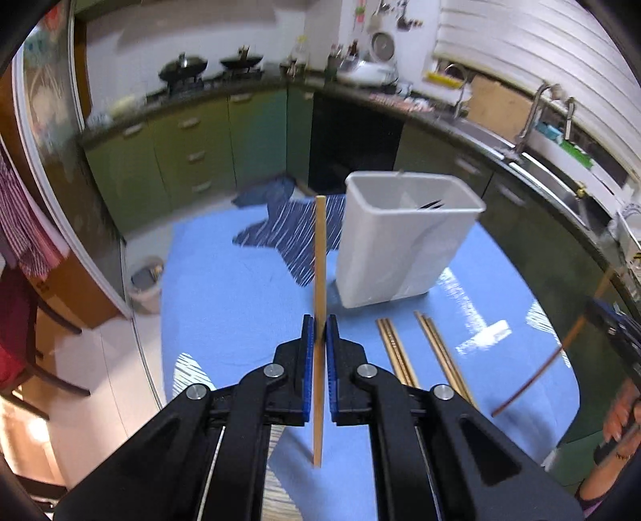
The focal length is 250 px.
What distance separates the surface at (482, 239) from the camera? [inches]
Estimated at 16.9 inches.
Give the range difference of the surface at (177, 95) relative to the surface at (472, 251). [inches]
Close to 24.2 inches.
Compute the norm of the vector from the surface at (184, 148) to the surface at (123, 248). [inches]
Roughly 30.2 inches in a straight line.
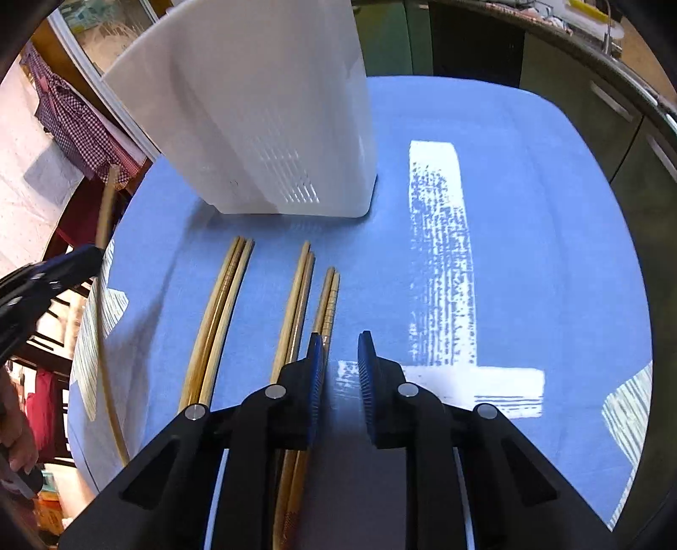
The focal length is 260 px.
What distance separates the surface at (145, 316) from the camera? [inches]
Estimated at 7.3 inches.
Compute the norm of the vector from the surface at (425, 375) to the surface at (145, 316). [inches]
Roughly 8.8 inches in a straight line.
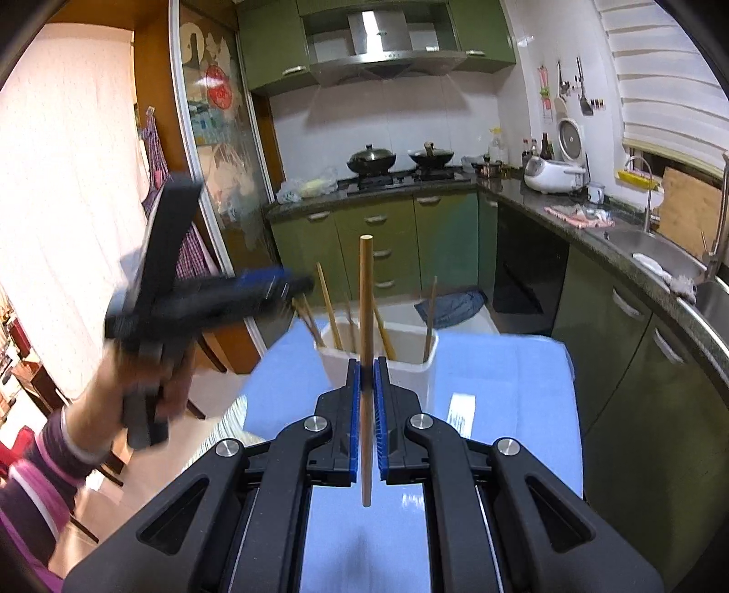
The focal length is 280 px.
What distance separates the surface at (341, 135) from the camera? [inches]
Estimated at 71.2 inches.
Compute the norm of the vector from the surface at (156, 314) to the surface at (281, 221). [inches]
Roughly 63.2 inches in a straight line.
